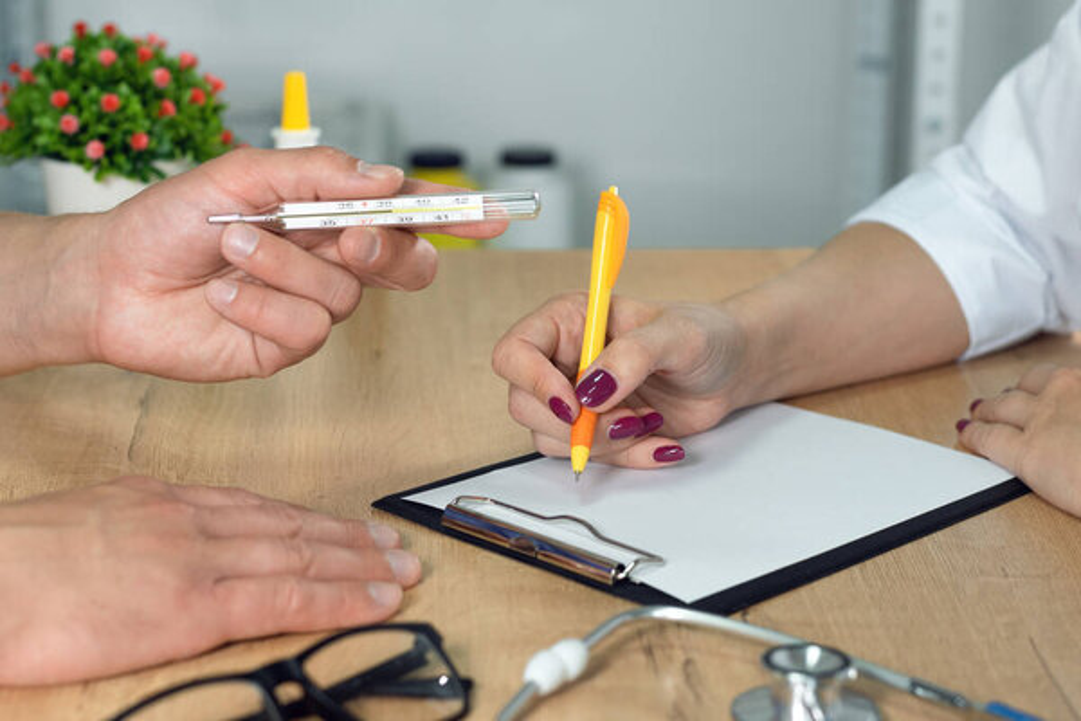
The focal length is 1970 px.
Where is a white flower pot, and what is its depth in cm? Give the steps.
Location: (89, 190)
Opposite edges: (45, 191), (188, 166)
Span in the image = √((188 − 45)² + (191 − 166)²) = 145 px
True span ≈ 8.9 cm
Distance from the camera = focal length × true span / span in the image = 1970 × 8.9 / 145 = 120.9 cm
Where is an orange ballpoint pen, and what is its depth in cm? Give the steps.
Location: (600, 305)
Opposite edges: (575, 478), (615, 186)
Span in the image = √((615 − 575)² + (478 − 186)²) = 295 px
True span ≈ 13.3 cm
Distance from the camera = focal length × true span / span in the image = 1970 × 13.3 / 295 = 88.8 cm
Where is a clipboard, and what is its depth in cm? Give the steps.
Location: (725, 595)
Opposite edges: (373, 503), (1022, 492)
Span in the image = √((1022 − 373)² + (503 − 492)²) = 649 px
True span ≈ 26.7 cm
Distance from the camera = focal length × true span / span in the image = 1970 × 26.7 / 649 = 81.0 cm
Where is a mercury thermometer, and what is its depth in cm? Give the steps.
Location: (395, 209)
Opposite edges: (208, 220), (539, 202)
Span in the image = √((539 − 208)² + (220 − 202)²) = 331 px
True span ≈ 14.9 cm
Distance from the camera = focal length × true span / span in the image = 1970 × 14.9 / 331 = 88.7 cm
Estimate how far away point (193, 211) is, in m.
0.92
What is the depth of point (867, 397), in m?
1.02
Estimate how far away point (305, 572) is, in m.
0.76
